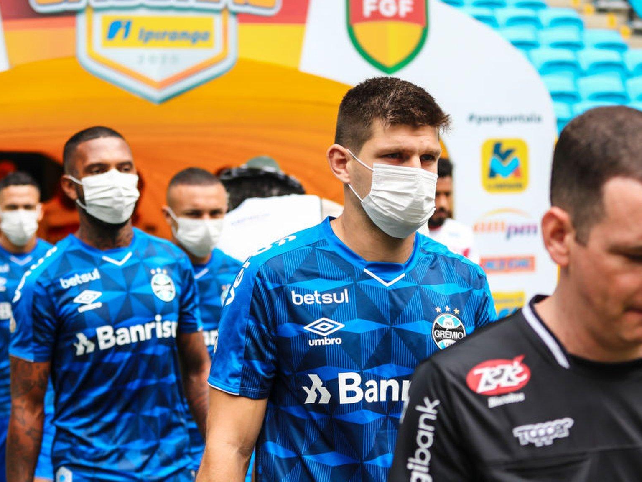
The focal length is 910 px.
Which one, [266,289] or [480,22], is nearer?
[266,289]

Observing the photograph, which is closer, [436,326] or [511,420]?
[511,420]

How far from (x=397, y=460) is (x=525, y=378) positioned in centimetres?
28

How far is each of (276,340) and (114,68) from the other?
15.7ft

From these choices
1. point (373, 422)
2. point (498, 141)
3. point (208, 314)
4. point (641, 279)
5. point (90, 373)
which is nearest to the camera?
point (641, 279)

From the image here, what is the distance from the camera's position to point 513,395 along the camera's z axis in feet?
5.29

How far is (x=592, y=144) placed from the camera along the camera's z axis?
1.61 m

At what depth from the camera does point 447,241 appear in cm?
575

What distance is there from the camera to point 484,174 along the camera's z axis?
747 centimetres

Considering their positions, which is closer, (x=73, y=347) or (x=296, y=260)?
(x=296, y=260)

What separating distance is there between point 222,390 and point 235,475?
0.73 ft

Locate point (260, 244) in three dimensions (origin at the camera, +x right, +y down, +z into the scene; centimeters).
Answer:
(-31, 2, 471)

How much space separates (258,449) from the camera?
250 centimetres

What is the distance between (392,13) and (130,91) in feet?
6.96

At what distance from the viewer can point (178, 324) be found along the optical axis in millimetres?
3962

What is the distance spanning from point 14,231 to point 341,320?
170 inches

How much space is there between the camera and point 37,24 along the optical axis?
258 inches

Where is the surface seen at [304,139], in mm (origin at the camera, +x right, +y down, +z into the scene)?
(-129, -808, 7264)

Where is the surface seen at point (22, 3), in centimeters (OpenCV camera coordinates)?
(-214, -171, 652)

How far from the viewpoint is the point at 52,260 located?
12.4 ft

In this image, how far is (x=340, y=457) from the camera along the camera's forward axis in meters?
2.43

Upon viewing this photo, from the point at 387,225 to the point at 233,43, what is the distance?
15.3 feet

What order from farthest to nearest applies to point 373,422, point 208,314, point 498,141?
point 498,141
point 208,314
point 373,422
